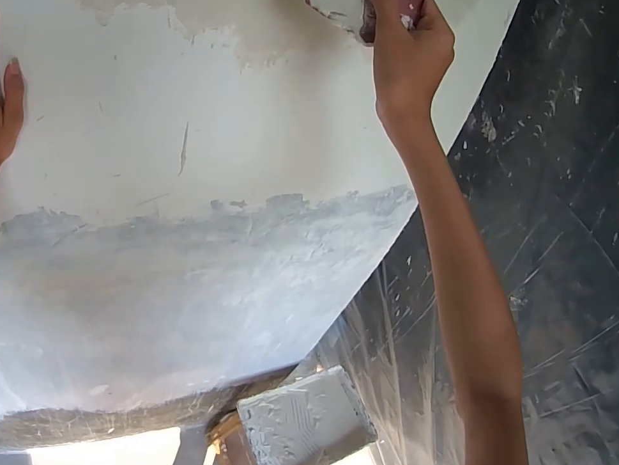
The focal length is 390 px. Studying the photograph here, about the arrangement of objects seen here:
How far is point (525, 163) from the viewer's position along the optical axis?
0.68 m

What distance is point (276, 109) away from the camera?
452mm

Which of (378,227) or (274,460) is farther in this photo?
(274,460)

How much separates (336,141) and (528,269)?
0.49 m

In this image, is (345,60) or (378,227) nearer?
(345,60)

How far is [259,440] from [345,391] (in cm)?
30.8

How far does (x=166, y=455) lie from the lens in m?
1.22

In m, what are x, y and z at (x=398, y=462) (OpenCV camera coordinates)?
(0.391, 0.836, 1.267)

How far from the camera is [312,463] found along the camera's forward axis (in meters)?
0.96

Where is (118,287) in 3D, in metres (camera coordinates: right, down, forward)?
(-0.282, 0.086, 0.535)

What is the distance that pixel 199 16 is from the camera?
1.062ft

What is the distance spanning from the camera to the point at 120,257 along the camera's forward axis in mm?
494

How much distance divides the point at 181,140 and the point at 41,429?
1042 mm

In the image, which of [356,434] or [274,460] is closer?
[274,460]

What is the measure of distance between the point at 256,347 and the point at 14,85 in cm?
81.9

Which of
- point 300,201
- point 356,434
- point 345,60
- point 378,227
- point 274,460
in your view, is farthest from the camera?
point 356,434

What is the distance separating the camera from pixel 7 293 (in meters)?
0.43

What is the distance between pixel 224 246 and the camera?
0.58m

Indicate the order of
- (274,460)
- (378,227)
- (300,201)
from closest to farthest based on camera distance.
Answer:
(300,201) < (378,227) < (274,460)

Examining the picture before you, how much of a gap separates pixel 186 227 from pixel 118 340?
31.0 centimetres

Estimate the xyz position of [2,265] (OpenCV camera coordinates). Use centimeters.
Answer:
(-38.9, 4.6, 39.0)

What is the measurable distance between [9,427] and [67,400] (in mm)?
283

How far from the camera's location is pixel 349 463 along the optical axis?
134.0 cm
